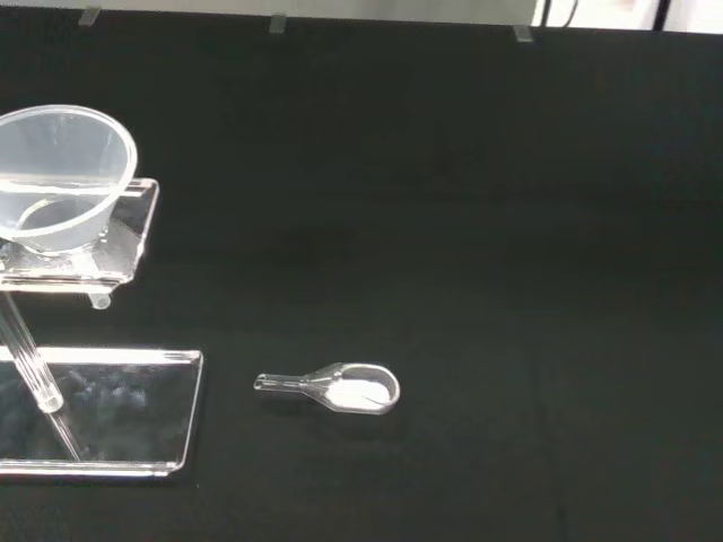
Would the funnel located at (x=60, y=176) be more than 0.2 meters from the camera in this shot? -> yes
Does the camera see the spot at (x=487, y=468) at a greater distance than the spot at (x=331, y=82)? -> no
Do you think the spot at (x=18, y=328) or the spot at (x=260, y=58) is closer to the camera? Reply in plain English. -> Checking the spot at (x=18, y=328) against the spot at (x=260, y=58), the one with less depth is the spot at (x=18, y=328).
